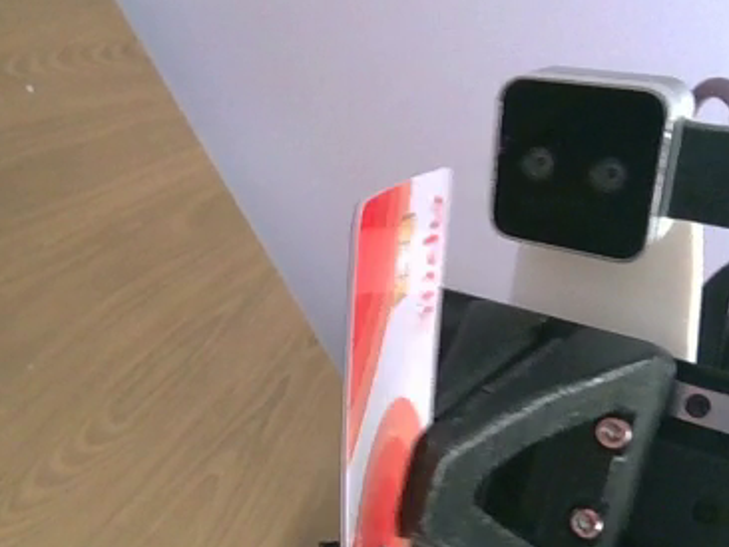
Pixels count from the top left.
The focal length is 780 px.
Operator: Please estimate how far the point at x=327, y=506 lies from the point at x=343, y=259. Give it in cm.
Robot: About 21.8 cm.
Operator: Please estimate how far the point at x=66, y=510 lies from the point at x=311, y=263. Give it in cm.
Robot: About 35.9 cm.
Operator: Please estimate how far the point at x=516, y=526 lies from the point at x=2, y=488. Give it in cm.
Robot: About 27.5 cm.
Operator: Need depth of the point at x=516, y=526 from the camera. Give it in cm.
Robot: About 17.6 cm.
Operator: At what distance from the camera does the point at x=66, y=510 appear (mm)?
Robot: About 380 mm.
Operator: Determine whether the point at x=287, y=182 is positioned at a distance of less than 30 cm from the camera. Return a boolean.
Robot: False
